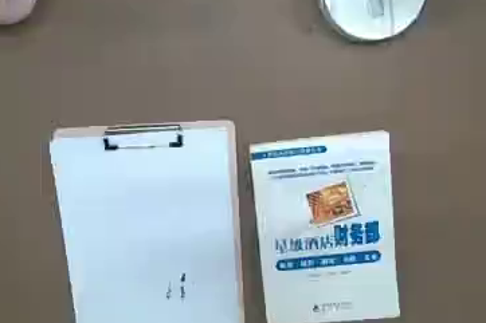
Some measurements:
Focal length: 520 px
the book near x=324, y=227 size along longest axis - 24.1 cm
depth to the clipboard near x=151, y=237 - 65.8 cm
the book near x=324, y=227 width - 16.8 cm
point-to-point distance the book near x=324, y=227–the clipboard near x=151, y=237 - 21.8 cm
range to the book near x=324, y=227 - 64.9 cm
